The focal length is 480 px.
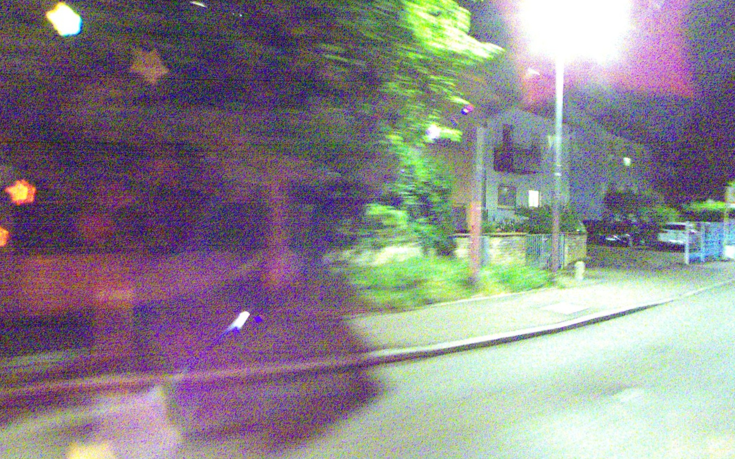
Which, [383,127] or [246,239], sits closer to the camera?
[246,239]

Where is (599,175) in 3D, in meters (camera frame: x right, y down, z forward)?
(16.17, -3.60, 33.84)

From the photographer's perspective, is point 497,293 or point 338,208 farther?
point 338,208

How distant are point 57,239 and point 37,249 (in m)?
0.70

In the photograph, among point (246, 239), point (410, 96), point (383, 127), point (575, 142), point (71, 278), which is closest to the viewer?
point (410, 96)

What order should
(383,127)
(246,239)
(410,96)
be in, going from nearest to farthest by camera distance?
(410,96)
(246,239)
(383,127)

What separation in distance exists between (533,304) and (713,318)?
278 centimetres

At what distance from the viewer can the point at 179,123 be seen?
254 inches

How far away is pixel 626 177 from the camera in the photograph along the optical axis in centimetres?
3751

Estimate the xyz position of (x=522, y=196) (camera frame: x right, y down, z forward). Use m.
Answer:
(8.38, -1.74, 26.24)

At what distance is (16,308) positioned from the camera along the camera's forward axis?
813 cm

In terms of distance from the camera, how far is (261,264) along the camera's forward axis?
916cm

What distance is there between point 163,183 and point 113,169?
3.18 ft

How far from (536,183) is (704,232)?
8147mm

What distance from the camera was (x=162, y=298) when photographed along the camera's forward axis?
832 cm

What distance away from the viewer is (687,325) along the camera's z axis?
7.48 meters

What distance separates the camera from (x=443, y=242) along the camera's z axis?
12.9m

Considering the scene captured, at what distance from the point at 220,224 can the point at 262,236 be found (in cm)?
85

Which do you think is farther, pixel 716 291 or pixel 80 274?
pixel 716 291

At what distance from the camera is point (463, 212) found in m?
23.6

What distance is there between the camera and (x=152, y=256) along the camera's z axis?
325 inches

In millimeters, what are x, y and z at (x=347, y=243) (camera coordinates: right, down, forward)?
(-447, 302, 10707)

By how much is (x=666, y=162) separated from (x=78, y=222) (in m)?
53.5
